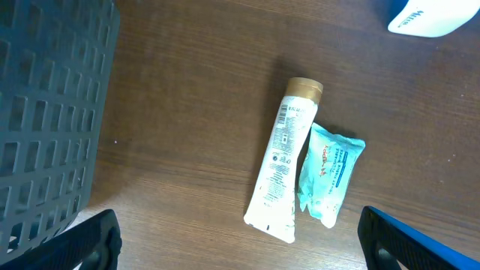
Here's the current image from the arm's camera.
How far forward along the tool axis does the white tan-capped plastic tube at 271,211 sit relative to the gripper's fingertips?
Answer:
Close to 6.9 inches.
In the photo, does the white tan-capped plastic tube at 271,211 appear to the left of the hand?
Answer:
Nope.
